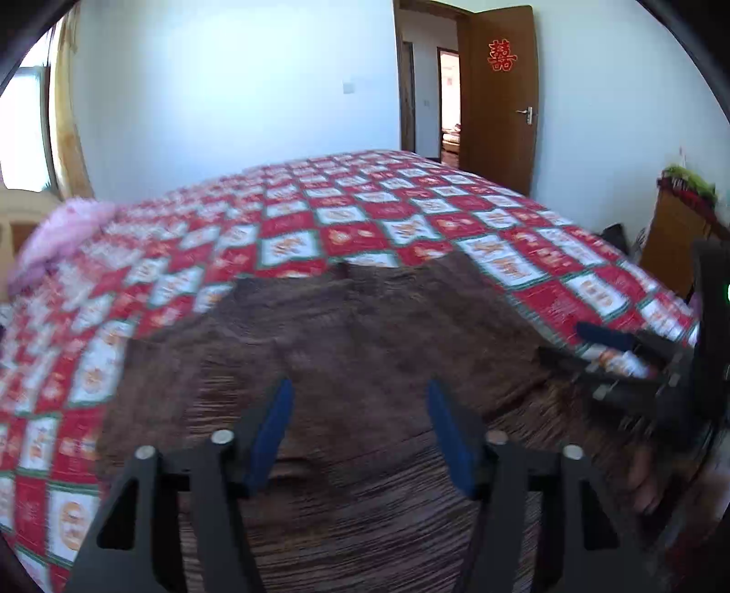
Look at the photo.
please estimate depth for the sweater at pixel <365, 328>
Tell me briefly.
24.2 centimeters from the camera.

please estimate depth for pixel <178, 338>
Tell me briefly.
25.0 centimeters from the camera.

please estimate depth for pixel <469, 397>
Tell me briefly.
18.0 centimeters from the camera.

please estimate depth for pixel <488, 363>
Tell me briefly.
20.0 centimeters from the camera.

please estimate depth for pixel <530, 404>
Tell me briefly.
16.5 centimeters from the camera.

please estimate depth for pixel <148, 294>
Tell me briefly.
34.6 centimeters from the camera.

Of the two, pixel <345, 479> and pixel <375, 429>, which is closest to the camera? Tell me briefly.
Should be pixel <345, 479>.

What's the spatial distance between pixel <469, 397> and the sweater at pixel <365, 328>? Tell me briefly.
Approximately 10.6 centimeters.

